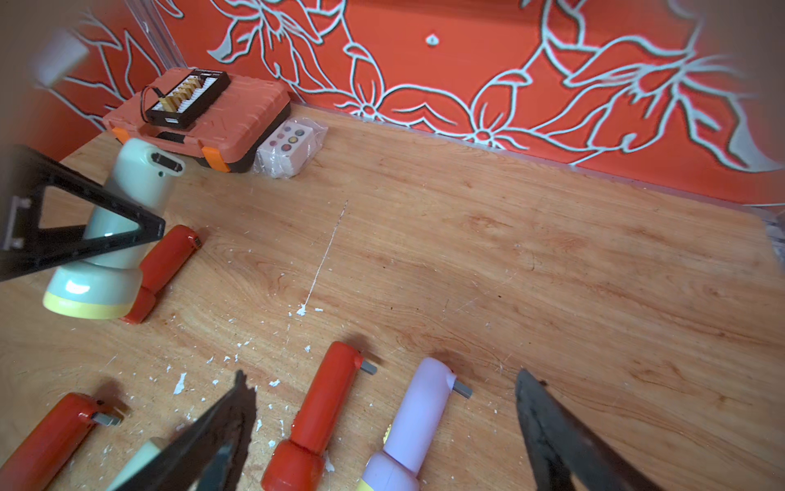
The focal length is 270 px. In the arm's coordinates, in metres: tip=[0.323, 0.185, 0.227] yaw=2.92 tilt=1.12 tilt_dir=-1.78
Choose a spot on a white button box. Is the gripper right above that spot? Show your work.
White button box: pixel (289, 147)
Spot straight below the gripper: (390, 437)
Offset right in the picture ≈ -0.163 m
Offset up in the picture ≈ 0.370 m
Picture right, in the arm's axes = (cos(yaw), sin(yaw)) = (cos(2.92), sin(2.92)) = (-0.976, 0.220)
Picture up, in the arm's axes = (-sin(yaw), cos(yaw)) = (-0.220, -0.976)
Move = offset right * picture right + offset up * picture up = -0.163 * (-0.976, 0.220) + 0.370 * (-0.220, -0.976) = (0.078, -0.397) m
Target = tip + move = (0.323, 0.185) + (0.078, -0.397) = (0.401, -0.212) m
Distance to move = sqrt(0.078^2 + (-0.397)^2) = 0.405 m
Lined up (within 0.02 m)? 0.405 >= 0.02, so no
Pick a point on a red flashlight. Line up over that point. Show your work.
Red flashlight: pixel (168, 263)
Spot straight below the gripper: (390, 437)
Offset right in the picture ≈ -0.283 m
Offset up in the picture ≈ 0.171 m
Picture right, in the arm's axes = (cos(yaw), sin(yaw)) = (cos(2.92), sin(2.92)) = (-0.976, 0.220)
Picture up, in the arm's axes = (-sin(yaw), cos(yaw)) = (-0.220, -0.976)
Move = offset right * picture right + offset up * picture up = -0.283 * (-0.976, 0.220) + 0.171 * (-0.220, -0.976) = (0.239, -0.229) m
Target = tip + move = (0.323, 0.185) + (0.239, -0.229) = (0.562, -0.044) m
Distance to move = sqrt(0.239^2 + (-0.229)^2) = 0.331 m
Already lined up (within 0.02 m)? 0.331 >= 0.02, so no
